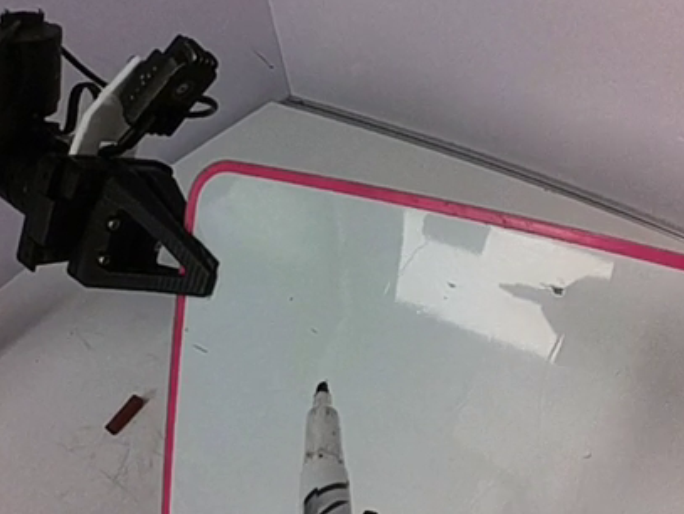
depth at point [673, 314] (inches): 7
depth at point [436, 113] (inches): 30
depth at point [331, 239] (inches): 10
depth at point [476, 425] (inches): 9
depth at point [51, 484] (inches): 17
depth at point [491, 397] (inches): 9
